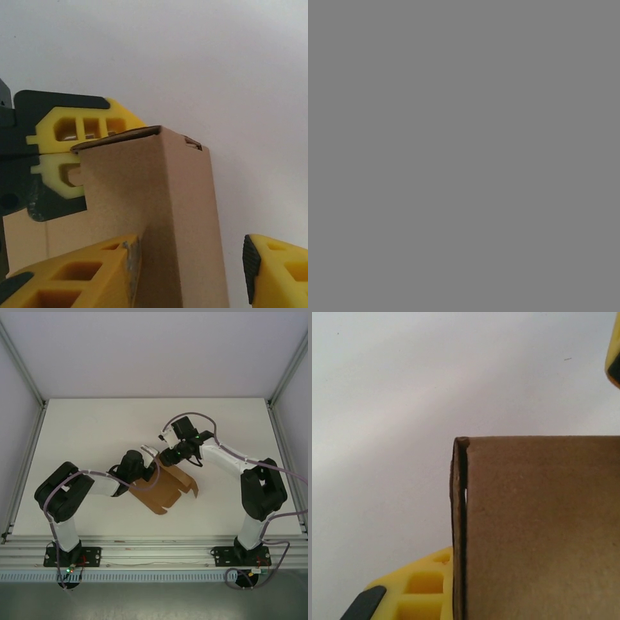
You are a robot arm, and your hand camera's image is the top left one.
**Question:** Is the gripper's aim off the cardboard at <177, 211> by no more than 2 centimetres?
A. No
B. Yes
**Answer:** B

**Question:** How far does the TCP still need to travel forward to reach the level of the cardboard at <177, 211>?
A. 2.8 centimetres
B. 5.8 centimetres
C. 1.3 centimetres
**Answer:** C

